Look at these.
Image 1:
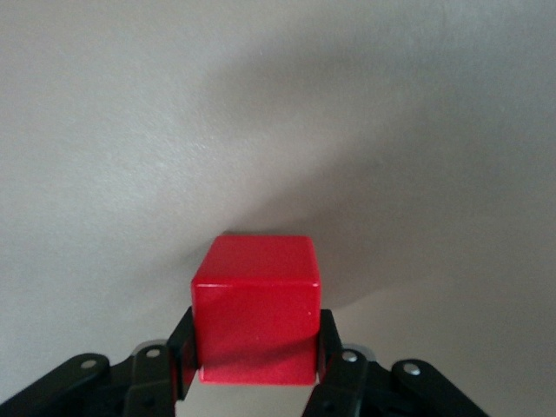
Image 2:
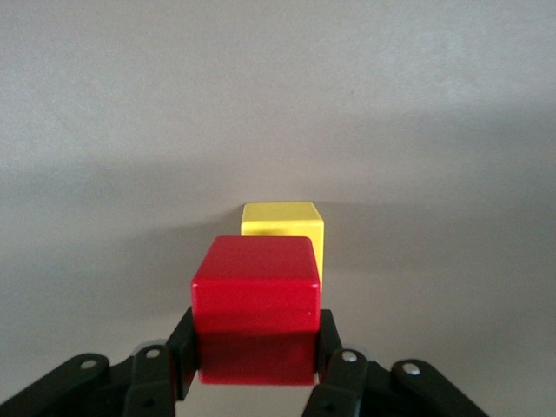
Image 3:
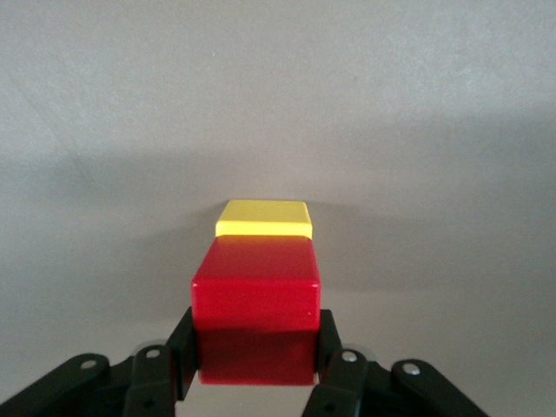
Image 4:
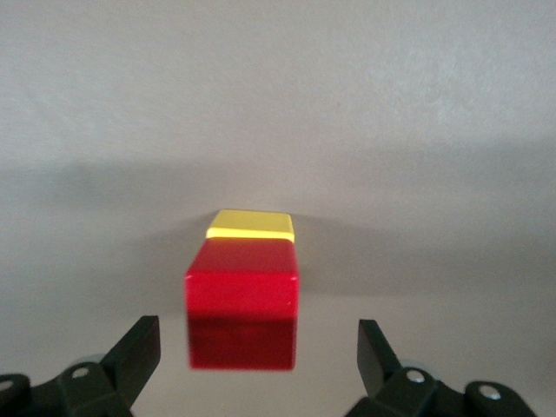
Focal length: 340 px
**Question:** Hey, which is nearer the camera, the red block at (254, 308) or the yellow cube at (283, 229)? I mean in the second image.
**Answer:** the red block

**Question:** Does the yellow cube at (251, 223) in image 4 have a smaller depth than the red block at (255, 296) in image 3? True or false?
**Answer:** false

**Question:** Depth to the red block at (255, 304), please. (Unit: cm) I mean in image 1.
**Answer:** 13.2 centimetres

